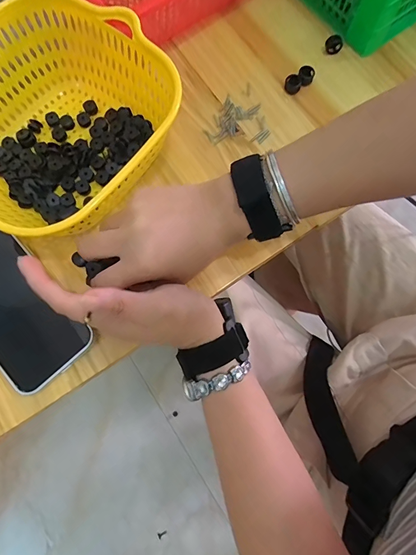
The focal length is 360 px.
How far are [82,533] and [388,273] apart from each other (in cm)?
101.2

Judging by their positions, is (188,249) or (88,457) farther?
(88,457)

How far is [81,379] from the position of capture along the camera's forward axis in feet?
1.027

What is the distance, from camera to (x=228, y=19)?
0.403m

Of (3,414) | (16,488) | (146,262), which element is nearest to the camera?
(146,262)

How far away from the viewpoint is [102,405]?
38.84 inches

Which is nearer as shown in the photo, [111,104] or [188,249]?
[188,249]

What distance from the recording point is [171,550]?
0.926 m

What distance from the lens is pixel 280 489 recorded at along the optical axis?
27.3 cm

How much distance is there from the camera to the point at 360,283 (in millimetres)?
484

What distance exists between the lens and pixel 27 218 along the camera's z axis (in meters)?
0.317

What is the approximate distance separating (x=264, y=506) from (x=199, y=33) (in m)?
0.469

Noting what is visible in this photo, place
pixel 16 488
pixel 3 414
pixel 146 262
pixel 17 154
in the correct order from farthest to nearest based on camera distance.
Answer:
pixel 16 488, pixel 17 154, pixel 3 414, pixel 146 262

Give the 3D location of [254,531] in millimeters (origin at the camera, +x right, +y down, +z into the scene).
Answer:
(35, 187, 262)

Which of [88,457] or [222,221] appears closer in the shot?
[222,221]

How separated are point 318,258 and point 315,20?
0.293 m

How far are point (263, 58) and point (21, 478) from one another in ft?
3.695

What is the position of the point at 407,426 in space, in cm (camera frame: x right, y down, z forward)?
(17.6, 13.1, 31.2)

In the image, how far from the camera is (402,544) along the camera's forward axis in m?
0.216

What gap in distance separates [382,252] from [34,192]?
0.425m

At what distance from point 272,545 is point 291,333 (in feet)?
0.900

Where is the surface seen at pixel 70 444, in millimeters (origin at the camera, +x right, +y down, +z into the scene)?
(-379, 460, 977)

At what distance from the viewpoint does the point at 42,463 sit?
97.6 cm
